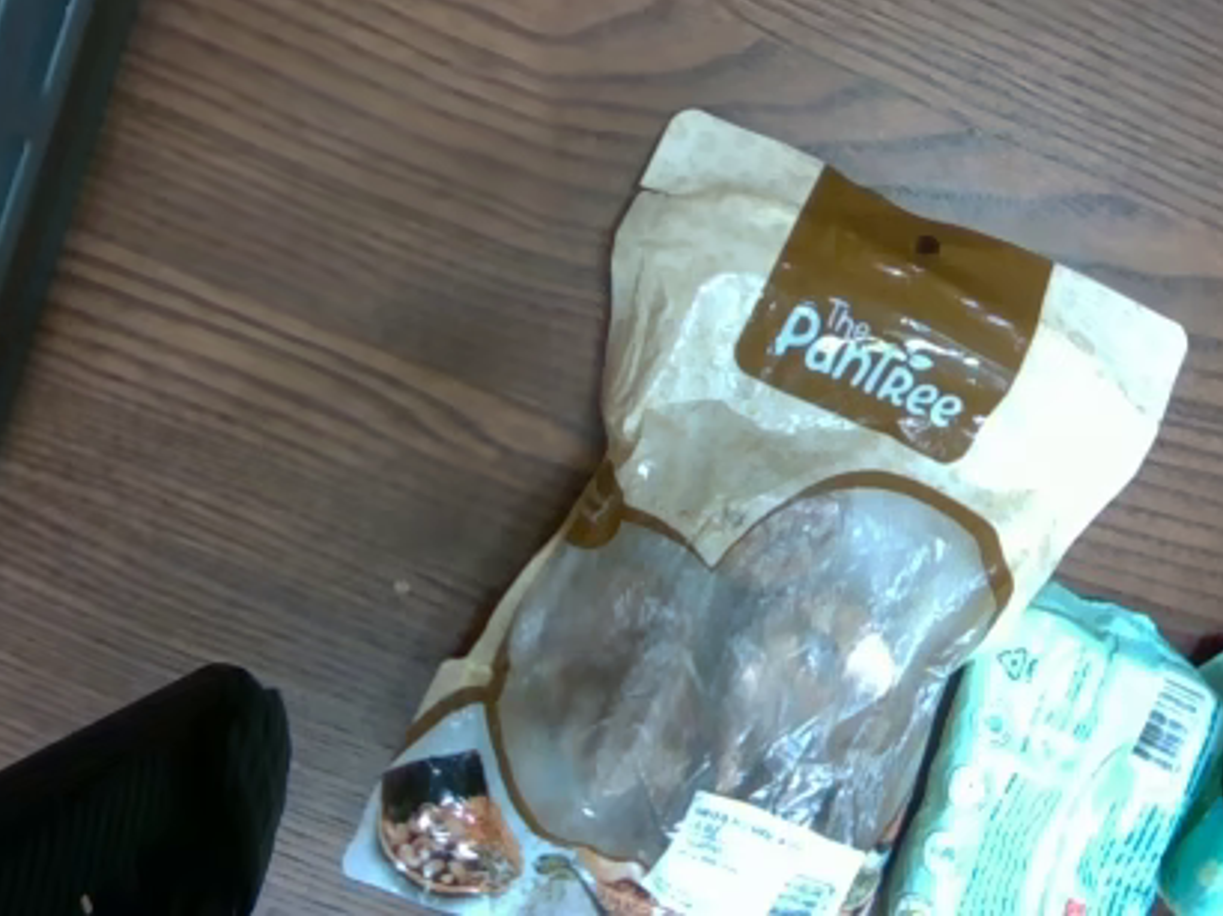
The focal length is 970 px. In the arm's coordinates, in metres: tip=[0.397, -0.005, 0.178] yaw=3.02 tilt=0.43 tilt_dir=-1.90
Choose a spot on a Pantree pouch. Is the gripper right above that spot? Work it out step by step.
Pantree pouch: pixel (890, 392)
Going straight down, the gripper lands at: (682, 495)
Offset right in the picture ≈ 0.053 m
Offset up in the picture ≈ 0.026 m
Picture right, in the arm's axes = (cos(yaw), sin(yaw)) = (cos(3.02), sin(3.02)) = (-0.993, 0.121)
Picture up, in the arm's axes = (-sin(yaw), cos(yaw)) = (-0.121, -0.993)
Move = offset right · picture right + offset up · picture up = 0.053 · (-0.993, 0.121) + 0.026 · (-0.121, -0.993) = (-0.056, -0.019) m
Target = tip + move = (0.397, -0.005) + (-0.056, -0.019) = (0.341, -0.024) m
Length of the move = √((-0.056)² + (-0.019)²) = 0.059 m
Lined up (within 0.02 m)? 0.059 ≥ 0.02, so no
